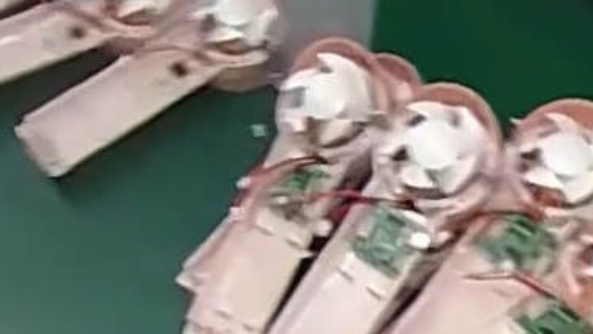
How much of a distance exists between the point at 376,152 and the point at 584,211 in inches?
4.43

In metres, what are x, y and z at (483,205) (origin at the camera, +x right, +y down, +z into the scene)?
(0.096, 0.020, 0.483)

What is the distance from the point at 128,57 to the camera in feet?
1.914

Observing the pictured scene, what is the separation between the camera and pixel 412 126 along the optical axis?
488 millimetres

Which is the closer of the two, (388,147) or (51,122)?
(388,147)

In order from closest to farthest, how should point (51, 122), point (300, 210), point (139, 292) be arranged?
point (300, 210), point (51, 122), point (139, 292)

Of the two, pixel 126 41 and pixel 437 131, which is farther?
pixel 126 41

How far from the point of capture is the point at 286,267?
0.510m

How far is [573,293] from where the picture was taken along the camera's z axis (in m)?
0.468

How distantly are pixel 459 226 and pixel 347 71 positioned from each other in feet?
0.337

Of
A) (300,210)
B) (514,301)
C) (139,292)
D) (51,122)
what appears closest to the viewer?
(514,301)

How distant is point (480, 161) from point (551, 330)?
3.51 inches

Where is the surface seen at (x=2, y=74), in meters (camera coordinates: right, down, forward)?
(-0.170, -0.054, 0.572)

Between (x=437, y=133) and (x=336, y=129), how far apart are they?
5.8 cm

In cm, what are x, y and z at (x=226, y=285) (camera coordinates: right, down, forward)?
(-3.7, 6.3, 51.7)

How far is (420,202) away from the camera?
0.479 metres

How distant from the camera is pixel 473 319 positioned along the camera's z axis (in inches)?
17.71

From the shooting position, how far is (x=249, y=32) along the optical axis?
0.580 m

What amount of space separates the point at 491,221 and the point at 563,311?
0.060 meters

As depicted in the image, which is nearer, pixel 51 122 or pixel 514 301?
pixel 514 301

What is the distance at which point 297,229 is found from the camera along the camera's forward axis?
0.513 m

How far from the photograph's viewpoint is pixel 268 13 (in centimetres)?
57.8

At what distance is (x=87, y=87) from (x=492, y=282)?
0.267 m
